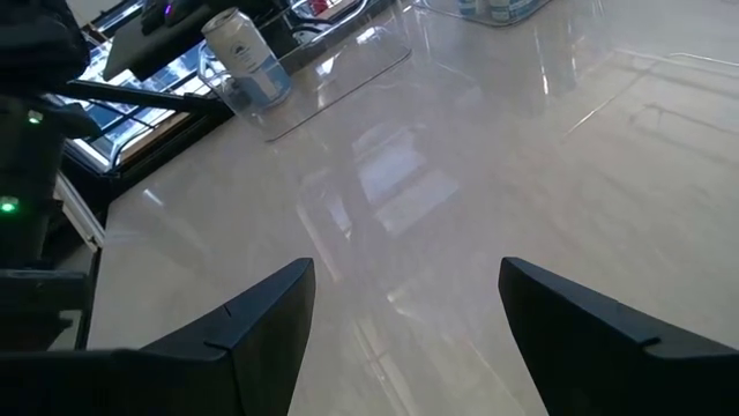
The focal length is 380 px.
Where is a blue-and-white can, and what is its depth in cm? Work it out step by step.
Location: (234, 39)
Edge pixels: (228, 72), (267, 46)
Span in the image = sqrt((267 - 228)**2 + (72 - 46)**2) = 47 px
True span ~ 6.2 cm
Distance from the camera = focal length * true span / span in the image = 380 * 6.2 / 47 = 50.1 cm
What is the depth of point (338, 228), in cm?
33.7
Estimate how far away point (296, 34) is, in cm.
59.1
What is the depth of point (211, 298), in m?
0.35
